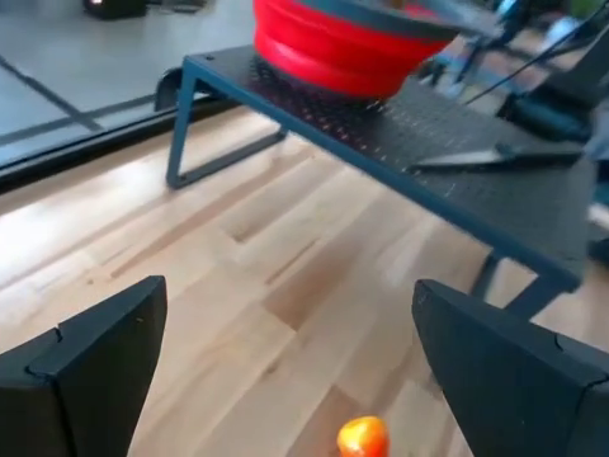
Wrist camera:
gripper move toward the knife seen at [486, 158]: Right: 0.171 m, up: 0.001 m, forward: 0.222 m
